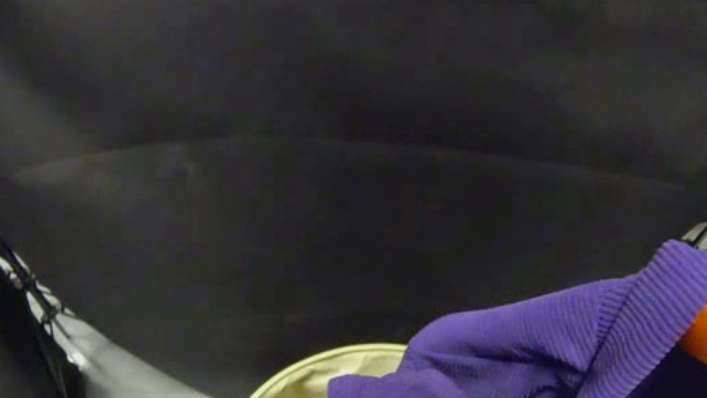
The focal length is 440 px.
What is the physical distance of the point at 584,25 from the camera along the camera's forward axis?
0.413 metres

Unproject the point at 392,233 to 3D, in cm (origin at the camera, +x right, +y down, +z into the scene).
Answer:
(4.8, 4.8, 53.2)

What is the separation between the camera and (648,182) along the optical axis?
1.863 ft

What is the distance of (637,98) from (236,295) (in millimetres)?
615

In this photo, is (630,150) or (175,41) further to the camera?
(630,150)

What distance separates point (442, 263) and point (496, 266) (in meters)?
0.098

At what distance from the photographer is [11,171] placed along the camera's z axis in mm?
376

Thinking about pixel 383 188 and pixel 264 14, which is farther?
pixel 383 188

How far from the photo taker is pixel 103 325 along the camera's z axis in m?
0.521

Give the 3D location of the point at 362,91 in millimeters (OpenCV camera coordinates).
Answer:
(8, -125, 427)

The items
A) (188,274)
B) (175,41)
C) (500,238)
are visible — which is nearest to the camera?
(175,41)

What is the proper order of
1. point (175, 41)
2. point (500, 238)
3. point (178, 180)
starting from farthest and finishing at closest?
point (500, 238) → point (178, 180) → point (175, 41)

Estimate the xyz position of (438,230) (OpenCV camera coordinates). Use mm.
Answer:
(109, 46, 547)

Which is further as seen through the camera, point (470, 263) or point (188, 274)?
point (470, 263)

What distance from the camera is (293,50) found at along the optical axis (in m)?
0.396

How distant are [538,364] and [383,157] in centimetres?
35.5

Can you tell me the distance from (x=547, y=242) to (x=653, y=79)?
0.324 meters

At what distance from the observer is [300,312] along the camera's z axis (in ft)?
1.923

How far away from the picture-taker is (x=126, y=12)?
0.344m

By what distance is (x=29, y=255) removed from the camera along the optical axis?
43.1 cm

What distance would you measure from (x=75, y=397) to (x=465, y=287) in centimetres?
77.0

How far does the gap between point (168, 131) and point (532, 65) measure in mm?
400

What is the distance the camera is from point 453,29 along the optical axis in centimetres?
41.0
